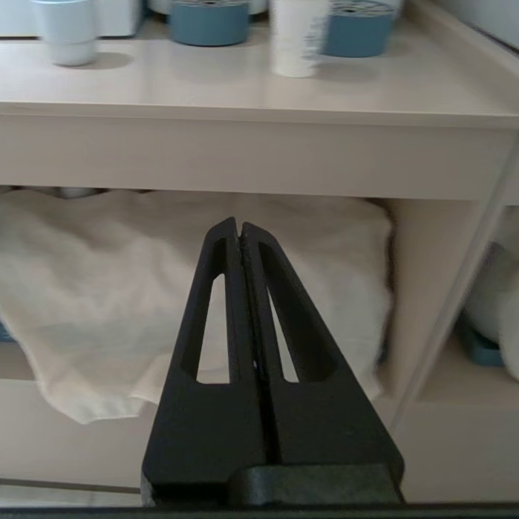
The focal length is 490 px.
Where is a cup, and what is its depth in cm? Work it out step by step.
Position in the image: (66, 9)
Edges: (37, 29), (97, 27)
Span in pixels = √((97 − 37)² + (29 − 27)²) = 60 px
Physical span ≈ 7.1 cm
Depth = focal length × physical span / span in pixels = 490 × 7.1 / 60 = 58.0 cm
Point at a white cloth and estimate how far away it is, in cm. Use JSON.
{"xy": [86, 263], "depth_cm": 81.0}
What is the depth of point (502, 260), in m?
0.794
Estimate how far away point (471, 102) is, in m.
0.511
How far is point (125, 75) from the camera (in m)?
0.580
